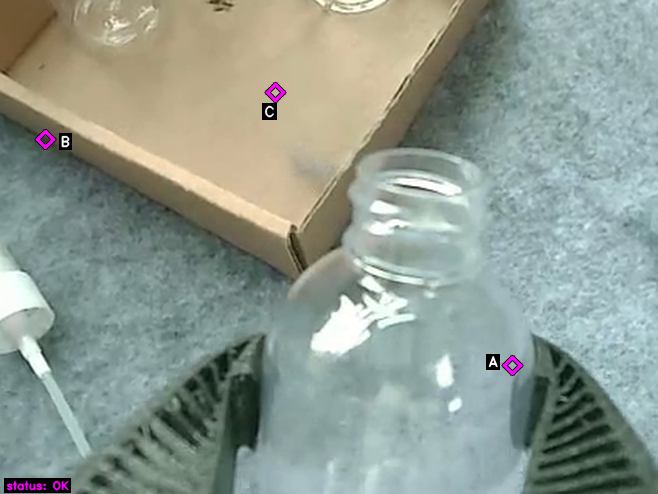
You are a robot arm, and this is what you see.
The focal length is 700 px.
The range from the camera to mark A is 4 inches.
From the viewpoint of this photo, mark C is 10 inches away.
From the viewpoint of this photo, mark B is 10 inches away.
